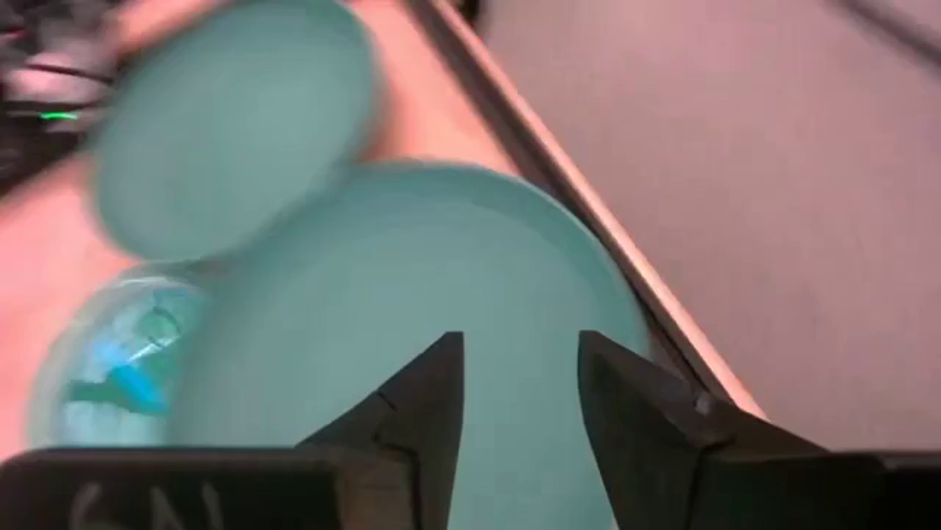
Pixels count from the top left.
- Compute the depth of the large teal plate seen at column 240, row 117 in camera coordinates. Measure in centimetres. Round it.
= 41
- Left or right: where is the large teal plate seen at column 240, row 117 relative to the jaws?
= left
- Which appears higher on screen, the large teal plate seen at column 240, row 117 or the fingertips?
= the large teal plate seen at column 240, row 117
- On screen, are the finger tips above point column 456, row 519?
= yes
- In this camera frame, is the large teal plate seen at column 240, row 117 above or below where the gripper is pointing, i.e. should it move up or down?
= up
